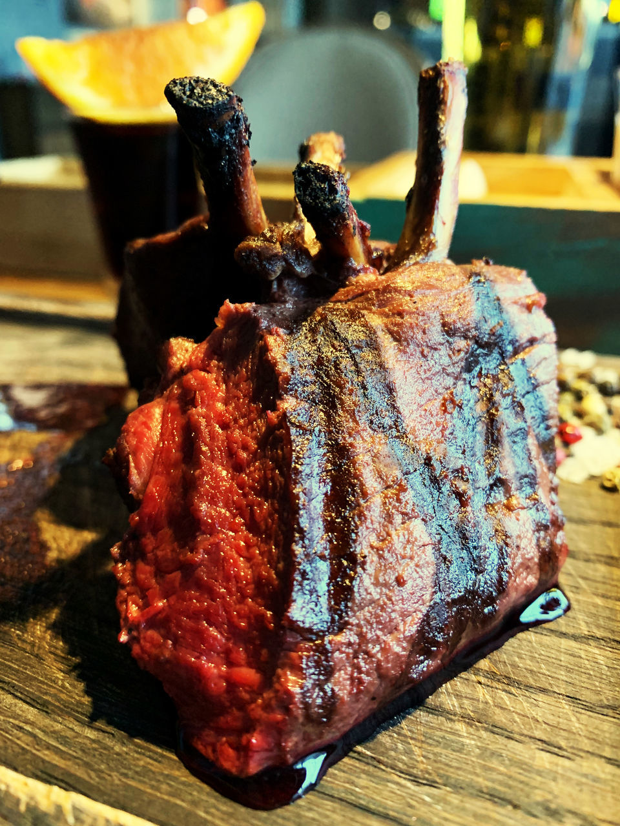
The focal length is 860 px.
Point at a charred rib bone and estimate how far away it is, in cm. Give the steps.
Location: (436, 165)
Opposite edges: (422, 259), (451, 61)
Apparent size = √((451 - 422)² + (259 - 61)²) = 200 px
True size ≈ 3.9 cm
Depth = focal length × true size / apparent size = 860 × 3.9 / 200 = 16.8 cm
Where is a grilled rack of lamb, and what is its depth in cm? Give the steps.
Location: (328, 444)
Opposite edges: (299, 761), (433, 68)
Apparent size = √((433 - 299)² + (761 - 68)²) = 706 px
True size ≈ 11.6 cm
Depth = focal length × true size / apparent size = 860 × 11.6 / 706 = 14.1 cm
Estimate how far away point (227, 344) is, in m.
0.147
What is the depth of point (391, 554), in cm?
13.3
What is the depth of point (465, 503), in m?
0.143
